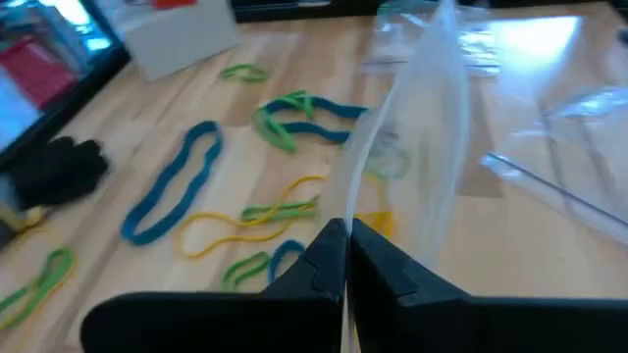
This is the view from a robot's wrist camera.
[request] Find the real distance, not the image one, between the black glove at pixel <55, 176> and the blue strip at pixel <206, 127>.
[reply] ~6.3 inches
